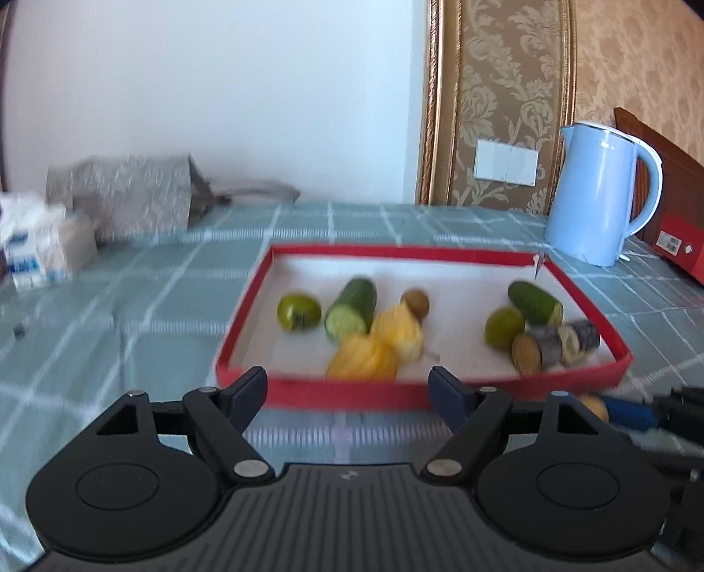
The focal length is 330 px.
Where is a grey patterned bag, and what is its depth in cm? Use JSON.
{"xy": [133, 195], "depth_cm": 40.8}
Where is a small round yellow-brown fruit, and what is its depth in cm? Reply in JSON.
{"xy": [416, 298], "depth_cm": 26.9}
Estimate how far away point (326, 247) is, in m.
0.34
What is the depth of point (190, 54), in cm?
54.1
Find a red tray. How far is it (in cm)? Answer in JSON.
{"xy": [319, 269], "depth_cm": 34.4}
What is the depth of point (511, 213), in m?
0.61
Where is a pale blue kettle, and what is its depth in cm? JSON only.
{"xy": [590, 225], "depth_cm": 41.9}
